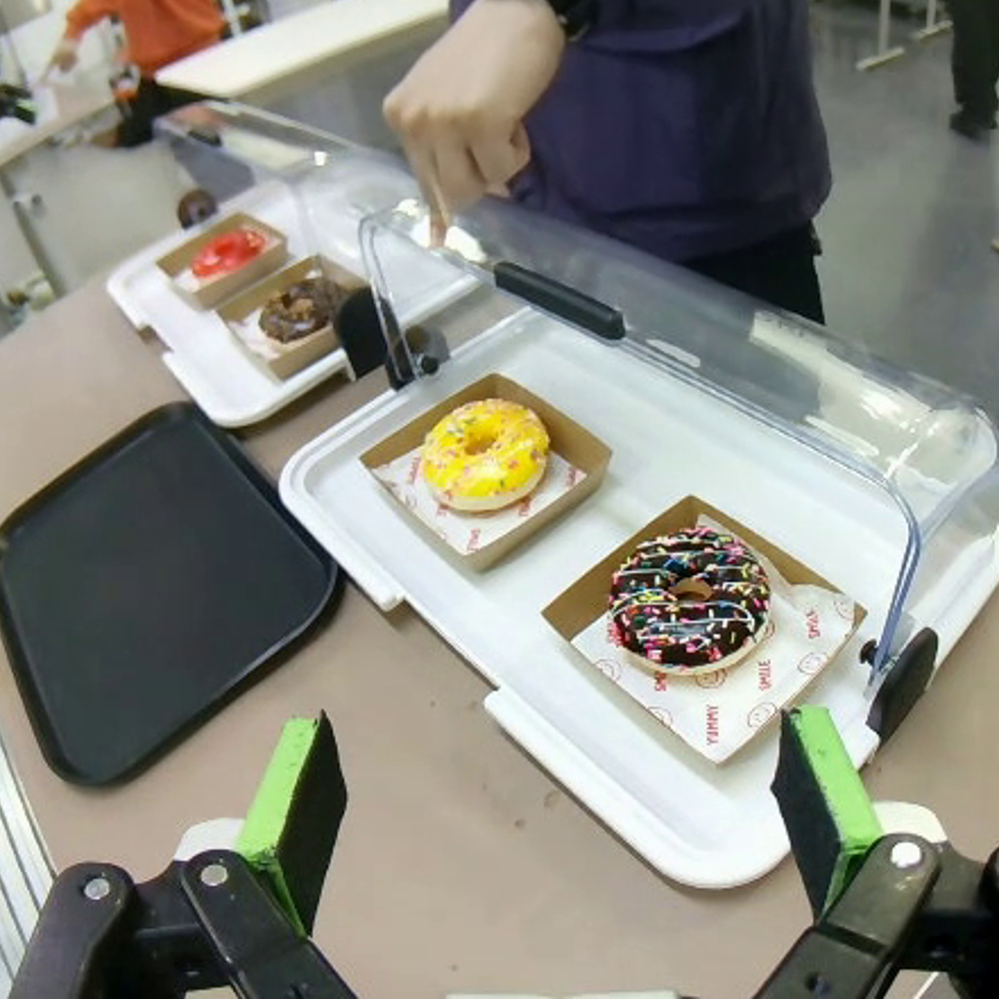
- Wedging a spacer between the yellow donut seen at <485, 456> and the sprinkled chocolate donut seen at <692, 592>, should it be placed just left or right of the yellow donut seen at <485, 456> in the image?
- right
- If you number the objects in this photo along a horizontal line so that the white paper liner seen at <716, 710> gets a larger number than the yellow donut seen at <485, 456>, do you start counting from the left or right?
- left
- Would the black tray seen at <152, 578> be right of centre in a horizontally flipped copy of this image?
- yes
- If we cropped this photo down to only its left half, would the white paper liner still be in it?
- no
